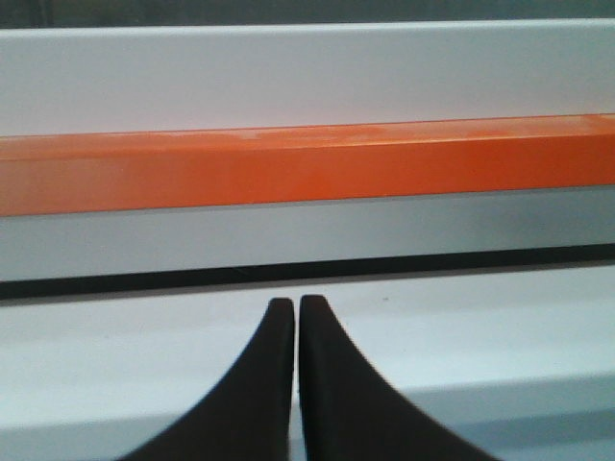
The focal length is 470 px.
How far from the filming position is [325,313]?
104mm

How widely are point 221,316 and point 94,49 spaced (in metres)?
0.114

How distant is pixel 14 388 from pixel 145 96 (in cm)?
11.5

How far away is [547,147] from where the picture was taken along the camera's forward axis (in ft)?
0.609

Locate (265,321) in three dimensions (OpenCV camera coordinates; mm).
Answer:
(-7, 24, 101)

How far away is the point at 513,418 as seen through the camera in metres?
0.176

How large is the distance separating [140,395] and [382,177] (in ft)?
0.397

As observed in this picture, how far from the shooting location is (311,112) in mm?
188

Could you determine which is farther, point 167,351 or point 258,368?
point 167,351

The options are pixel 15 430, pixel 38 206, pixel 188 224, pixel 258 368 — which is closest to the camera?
pixel 258 368

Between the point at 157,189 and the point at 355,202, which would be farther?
the point at 355,202

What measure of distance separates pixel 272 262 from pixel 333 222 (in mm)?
33

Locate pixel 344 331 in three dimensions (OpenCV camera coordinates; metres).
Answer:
(0.010, 0.025, 0.097)

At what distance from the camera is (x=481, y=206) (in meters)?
0.210

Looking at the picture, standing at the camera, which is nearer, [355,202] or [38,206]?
[38,206]

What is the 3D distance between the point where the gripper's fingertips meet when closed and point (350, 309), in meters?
0.086

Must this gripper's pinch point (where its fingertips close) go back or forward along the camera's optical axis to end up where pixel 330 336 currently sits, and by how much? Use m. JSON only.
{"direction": "back", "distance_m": 0.027}

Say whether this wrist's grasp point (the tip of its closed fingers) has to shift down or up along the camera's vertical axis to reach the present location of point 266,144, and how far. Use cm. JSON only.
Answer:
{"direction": "up", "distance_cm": 5.5}

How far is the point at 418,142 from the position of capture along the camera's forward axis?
182mm

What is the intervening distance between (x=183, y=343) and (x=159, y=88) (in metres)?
0.099

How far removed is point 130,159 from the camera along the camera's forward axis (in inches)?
6.96

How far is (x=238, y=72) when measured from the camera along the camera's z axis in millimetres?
178

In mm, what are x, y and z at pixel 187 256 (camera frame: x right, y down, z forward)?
(-47, 21, 205)

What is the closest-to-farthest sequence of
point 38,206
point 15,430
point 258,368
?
point 258,368 < point 15,430 < point 38,206

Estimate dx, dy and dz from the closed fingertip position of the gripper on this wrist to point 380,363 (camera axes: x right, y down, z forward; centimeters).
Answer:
(3.1, 2.8, 5.8)

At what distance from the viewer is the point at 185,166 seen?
7.03 inches

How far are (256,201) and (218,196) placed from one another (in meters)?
0.015
